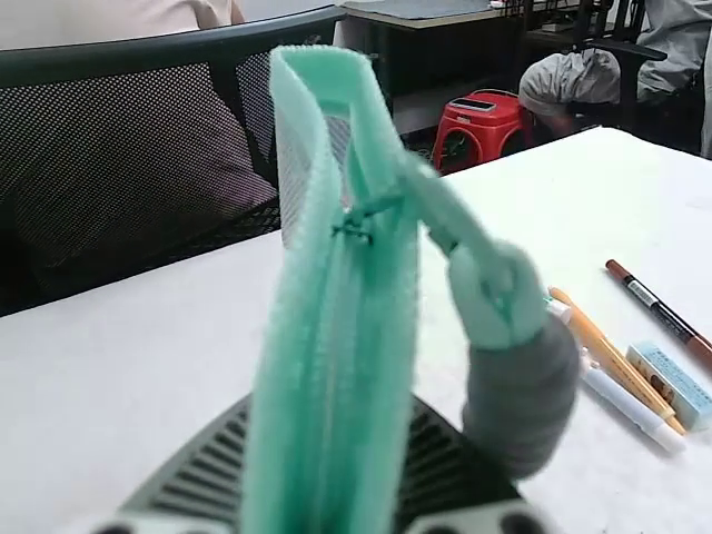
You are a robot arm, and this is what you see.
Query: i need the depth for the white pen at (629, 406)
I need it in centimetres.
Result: 29.5
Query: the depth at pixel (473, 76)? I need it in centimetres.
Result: 236.1
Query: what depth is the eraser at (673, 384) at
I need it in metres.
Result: 0.300
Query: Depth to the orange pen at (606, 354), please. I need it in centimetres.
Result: 33.7
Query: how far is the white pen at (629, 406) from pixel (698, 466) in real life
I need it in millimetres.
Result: 44
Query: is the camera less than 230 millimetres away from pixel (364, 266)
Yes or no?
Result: Yes.
